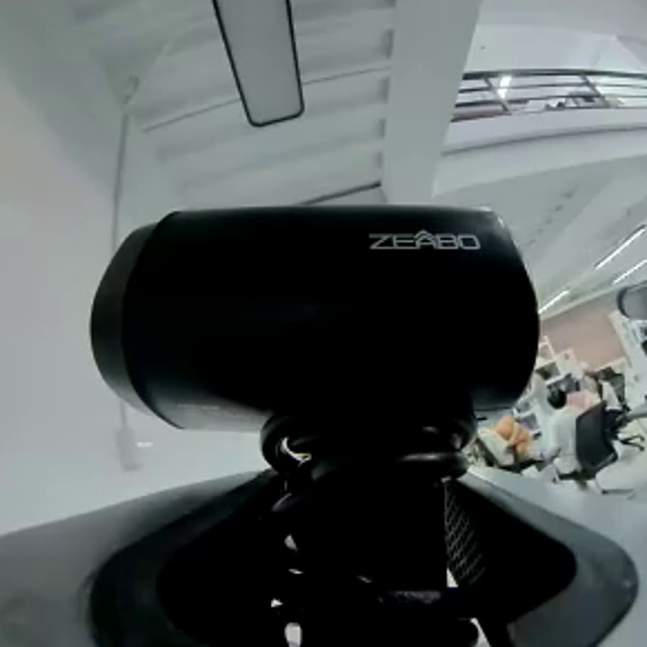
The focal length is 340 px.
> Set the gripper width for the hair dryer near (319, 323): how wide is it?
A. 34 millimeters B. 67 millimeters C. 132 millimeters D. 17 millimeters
B
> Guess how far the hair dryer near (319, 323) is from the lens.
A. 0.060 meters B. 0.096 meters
B
